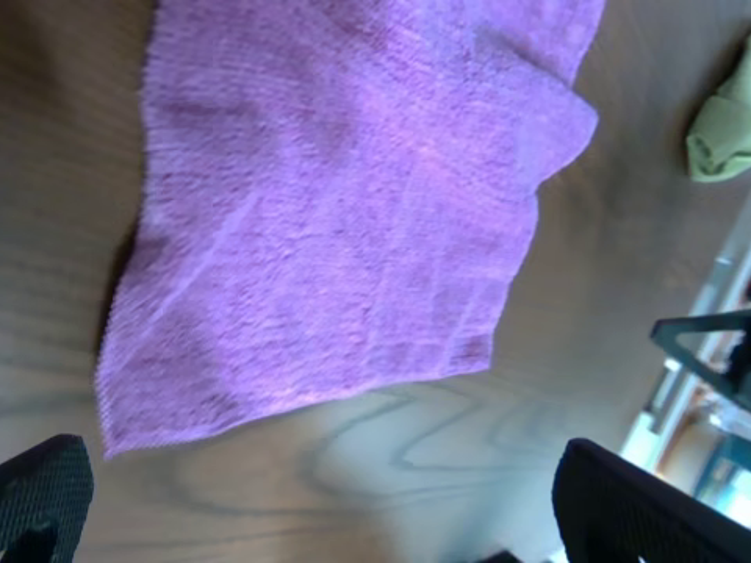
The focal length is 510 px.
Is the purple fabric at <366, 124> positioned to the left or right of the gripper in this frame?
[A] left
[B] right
B
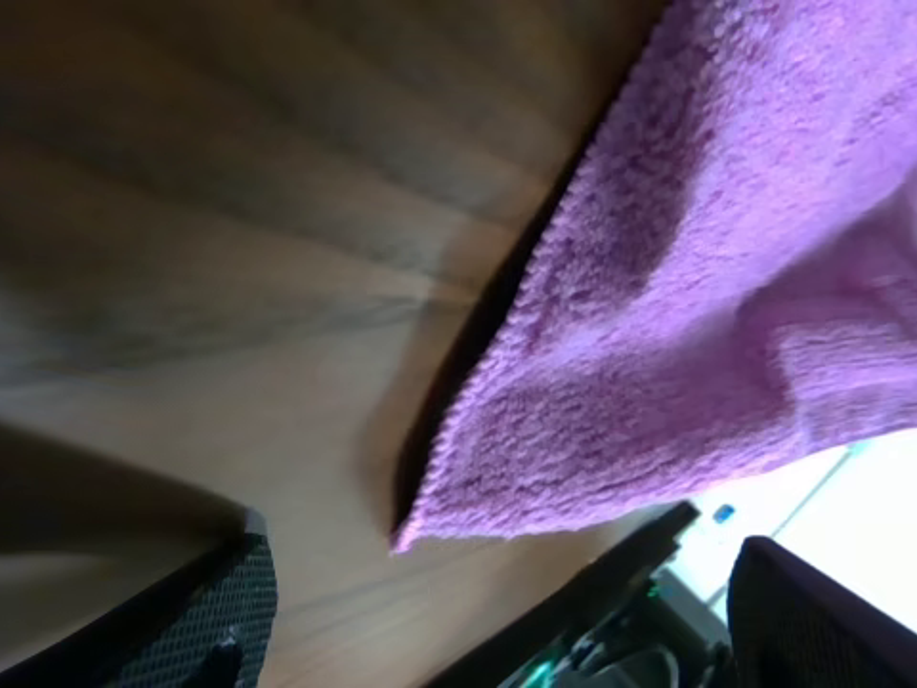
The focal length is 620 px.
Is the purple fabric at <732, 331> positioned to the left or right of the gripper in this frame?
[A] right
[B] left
A
